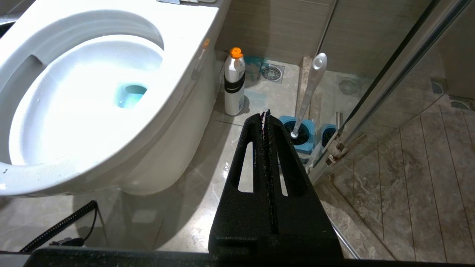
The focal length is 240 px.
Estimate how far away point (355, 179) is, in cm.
73.2
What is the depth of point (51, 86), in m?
0.53
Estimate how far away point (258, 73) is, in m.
0.97
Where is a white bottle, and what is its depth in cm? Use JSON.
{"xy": [235, 65], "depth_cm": 68.2}
